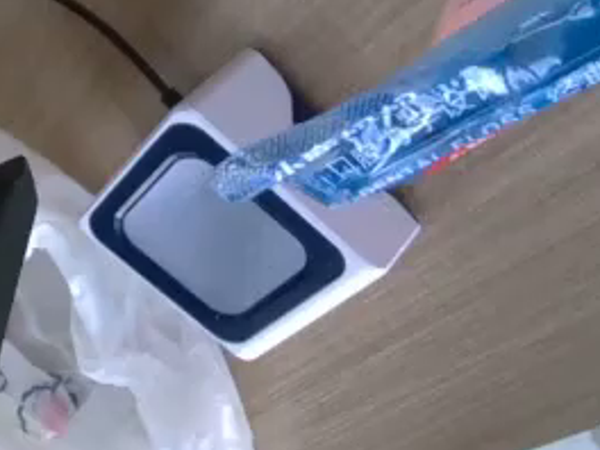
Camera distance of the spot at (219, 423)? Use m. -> I'd say 0.385 m.
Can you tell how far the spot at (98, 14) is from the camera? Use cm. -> Roughly 35.1 cm from the viewpoint.
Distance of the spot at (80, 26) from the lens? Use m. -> Around 0.359 m.
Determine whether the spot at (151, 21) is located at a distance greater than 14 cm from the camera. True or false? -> true
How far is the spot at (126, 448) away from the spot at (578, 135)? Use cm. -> About 30.3 cm, straight-line.
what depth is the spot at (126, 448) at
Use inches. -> Depth: 17.0 in.
